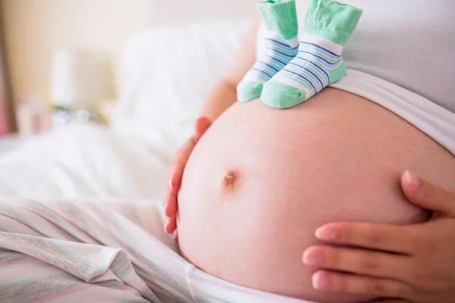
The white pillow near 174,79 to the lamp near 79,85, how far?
Approx. 85.3 cm
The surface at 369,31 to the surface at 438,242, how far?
Approx. 37.1 cm
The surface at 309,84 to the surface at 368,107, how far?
Approx. 10.0 cm
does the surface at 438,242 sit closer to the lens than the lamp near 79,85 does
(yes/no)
Yes
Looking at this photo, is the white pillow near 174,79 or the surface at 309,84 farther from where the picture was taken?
The white pillow near 174,79
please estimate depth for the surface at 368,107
Approx. 92.9 cm
